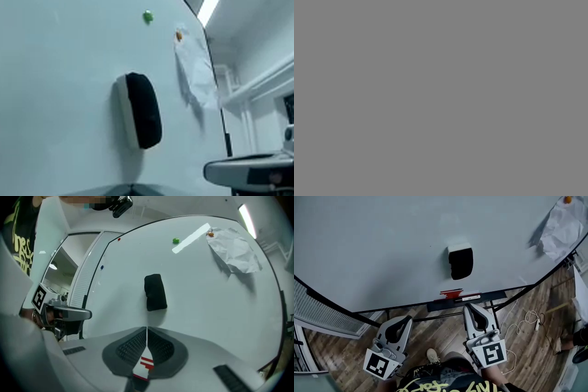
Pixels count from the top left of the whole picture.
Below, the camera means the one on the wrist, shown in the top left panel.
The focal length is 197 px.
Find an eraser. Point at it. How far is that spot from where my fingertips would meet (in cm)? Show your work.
Where the fingertips would meet: pixel (143, 180), depth ≈ 11.0 cm
Eraser: pixel (140, 111), depth ≈ 28.2 cm
Ahead = object depth − fingertip depth = 28.2 − 11.0 = 17.2 cm
Right of the fingertips ≈ 0.7 cm
Down from the fingertips ≈ -2.2 cm
Straight-line distance = √(ahead² + right² + down²) = √(17.2² + 0.7² + (-2.2)²) = 17.4 cm
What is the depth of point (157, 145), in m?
0.357
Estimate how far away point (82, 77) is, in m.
0.259
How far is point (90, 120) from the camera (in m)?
0.252
